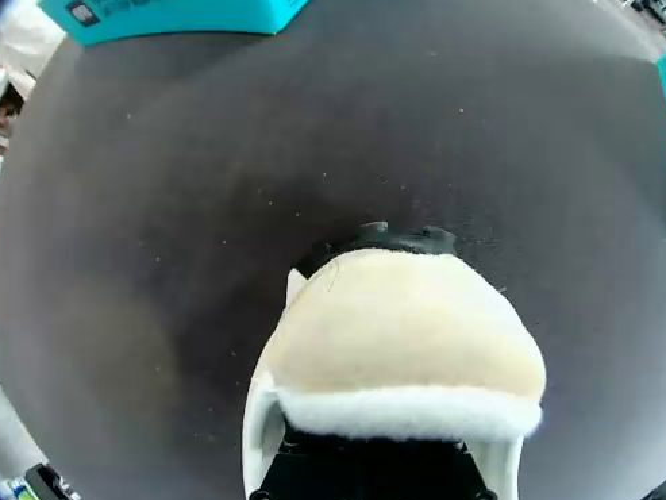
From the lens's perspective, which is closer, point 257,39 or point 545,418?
point 545,418

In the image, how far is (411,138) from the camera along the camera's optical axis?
0.487ft

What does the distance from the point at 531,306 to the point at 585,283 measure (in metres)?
0.05

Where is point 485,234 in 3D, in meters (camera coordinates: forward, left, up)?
(0.142, -0.084, 0.009)

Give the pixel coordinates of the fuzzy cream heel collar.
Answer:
(403, 350)

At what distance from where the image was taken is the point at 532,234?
0.456 ft

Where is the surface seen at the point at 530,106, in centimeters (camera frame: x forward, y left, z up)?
(14.3, -13.1, 10.2)

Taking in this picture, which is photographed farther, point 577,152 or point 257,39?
point 257,39

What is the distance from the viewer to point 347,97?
15.3 cm

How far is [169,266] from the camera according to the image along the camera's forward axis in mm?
158

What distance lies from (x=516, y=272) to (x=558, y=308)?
0.04 metres

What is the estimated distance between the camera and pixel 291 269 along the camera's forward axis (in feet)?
0.49

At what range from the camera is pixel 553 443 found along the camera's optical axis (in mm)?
127

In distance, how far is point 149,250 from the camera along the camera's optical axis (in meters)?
0.16

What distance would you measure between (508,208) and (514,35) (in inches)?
6.21

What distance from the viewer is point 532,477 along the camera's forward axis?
126mm

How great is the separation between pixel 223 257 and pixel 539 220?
0.19 metres

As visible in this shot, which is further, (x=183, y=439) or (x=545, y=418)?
(x=183, y=439)
